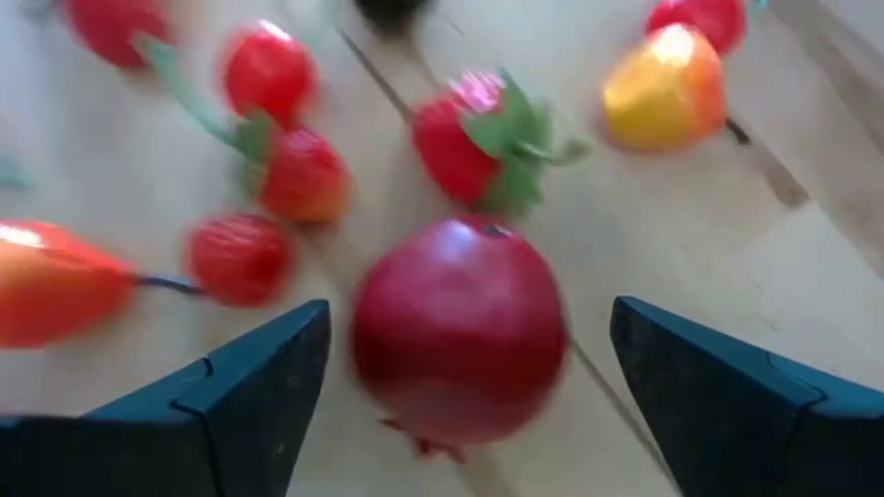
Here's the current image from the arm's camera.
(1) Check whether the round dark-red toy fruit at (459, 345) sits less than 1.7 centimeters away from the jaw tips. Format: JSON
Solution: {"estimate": false}
